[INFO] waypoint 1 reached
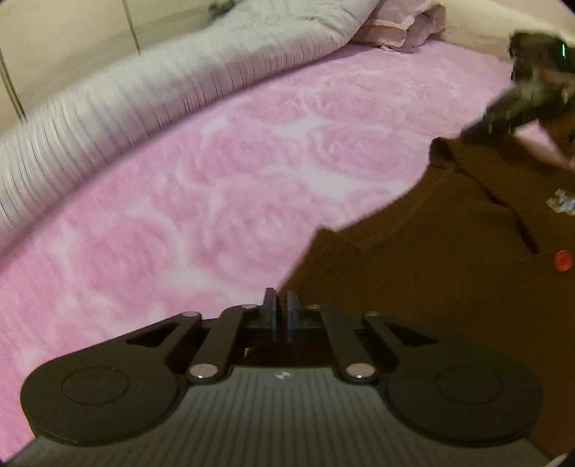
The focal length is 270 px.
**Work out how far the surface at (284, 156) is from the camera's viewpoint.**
28.9 cm

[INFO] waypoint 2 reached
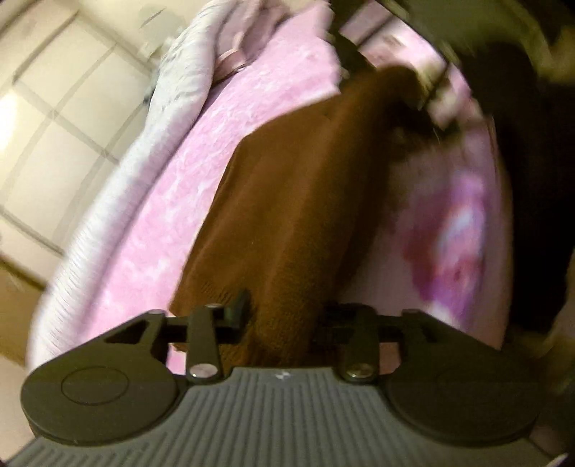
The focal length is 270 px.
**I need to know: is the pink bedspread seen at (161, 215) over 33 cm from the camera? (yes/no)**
Yes

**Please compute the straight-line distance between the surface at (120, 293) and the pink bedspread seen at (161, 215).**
19.3 cm

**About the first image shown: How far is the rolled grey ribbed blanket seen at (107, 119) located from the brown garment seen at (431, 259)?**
43.2 cm

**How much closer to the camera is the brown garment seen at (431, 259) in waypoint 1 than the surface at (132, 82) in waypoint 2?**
164.9 cm

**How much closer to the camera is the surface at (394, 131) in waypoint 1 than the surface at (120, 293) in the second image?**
17.1 cm

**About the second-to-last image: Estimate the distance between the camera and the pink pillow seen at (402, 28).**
56.6 cm

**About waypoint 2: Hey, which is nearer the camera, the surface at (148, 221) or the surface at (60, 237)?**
The surface at (148, 221)

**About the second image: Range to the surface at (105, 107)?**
169.6 cm

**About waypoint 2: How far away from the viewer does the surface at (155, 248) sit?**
44.6 cm

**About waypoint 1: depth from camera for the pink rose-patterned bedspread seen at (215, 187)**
26.5 cm

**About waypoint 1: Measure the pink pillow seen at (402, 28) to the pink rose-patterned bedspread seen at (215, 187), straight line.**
74.4 cm

